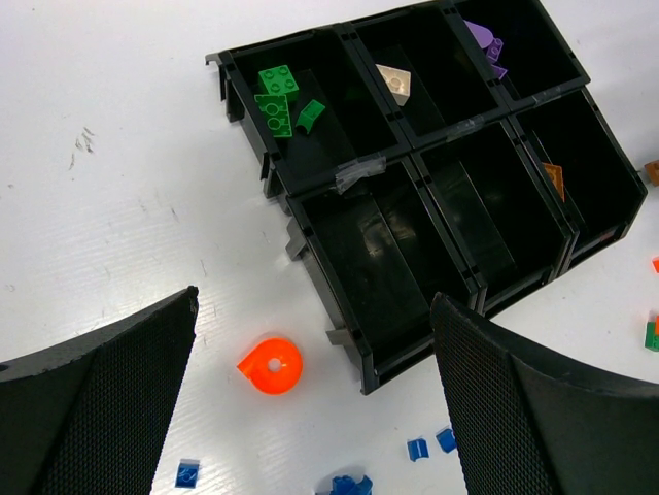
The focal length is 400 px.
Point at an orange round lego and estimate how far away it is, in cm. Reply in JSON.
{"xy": [273, 366], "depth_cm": 35.7}
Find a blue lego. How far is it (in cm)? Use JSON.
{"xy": [417, 448], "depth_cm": 37.8}
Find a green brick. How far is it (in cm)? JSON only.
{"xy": [275, 81], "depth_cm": 40.8}
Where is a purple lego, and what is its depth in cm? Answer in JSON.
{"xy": [495, 48], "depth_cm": 48.2}
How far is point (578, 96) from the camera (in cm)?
43.7
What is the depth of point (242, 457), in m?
0.344
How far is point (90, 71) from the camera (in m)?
0.386
